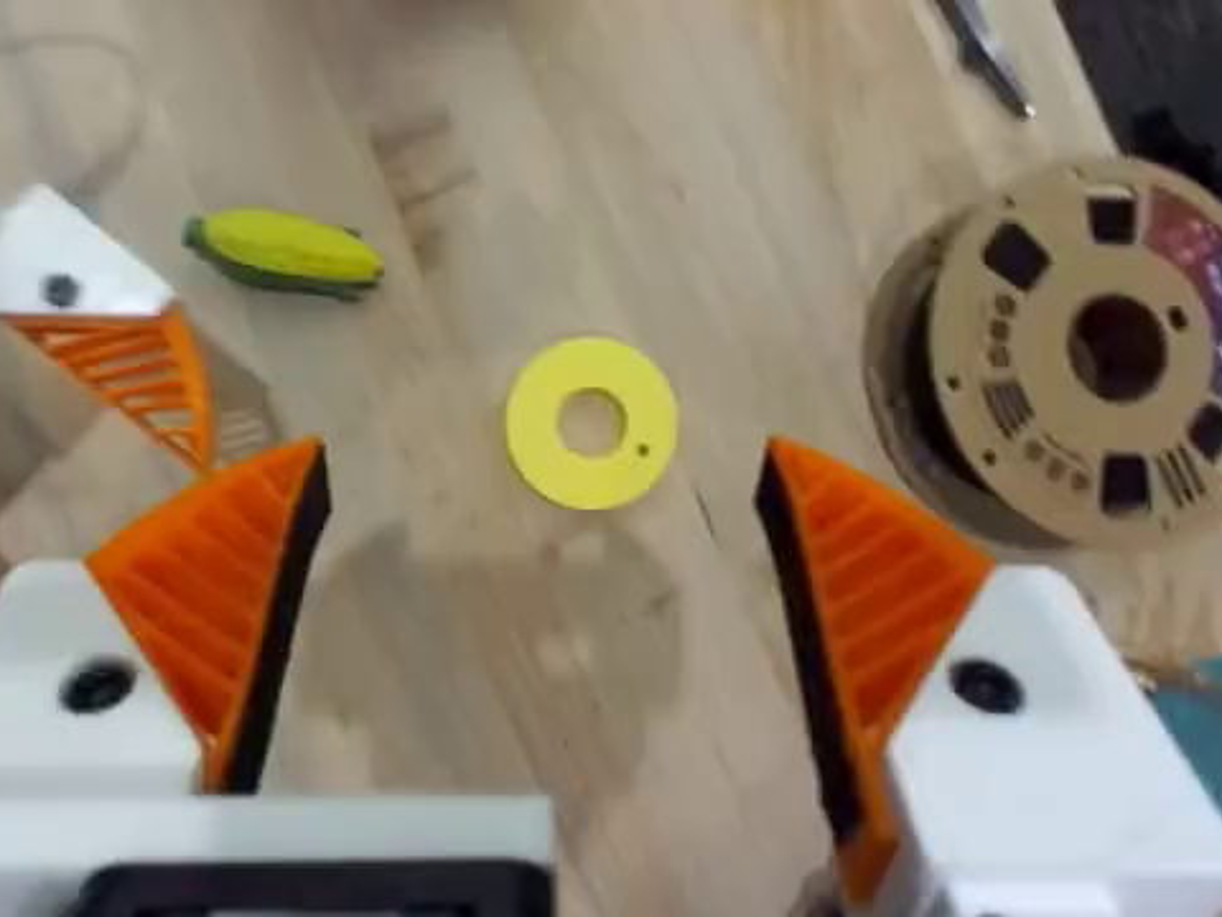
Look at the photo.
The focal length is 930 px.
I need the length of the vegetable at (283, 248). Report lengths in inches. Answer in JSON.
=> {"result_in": 3.7}
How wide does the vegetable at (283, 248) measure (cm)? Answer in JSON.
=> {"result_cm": 3.5}
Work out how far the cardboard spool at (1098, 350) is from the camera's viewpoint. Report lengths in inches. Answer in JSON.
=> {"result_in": 19.0}
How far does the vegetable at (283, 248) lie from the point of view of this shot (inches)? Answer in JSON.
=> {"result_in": 17.5}
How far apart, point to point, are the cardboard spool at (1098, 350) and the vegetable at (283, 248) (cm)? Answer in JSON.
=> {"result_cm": 41.6}
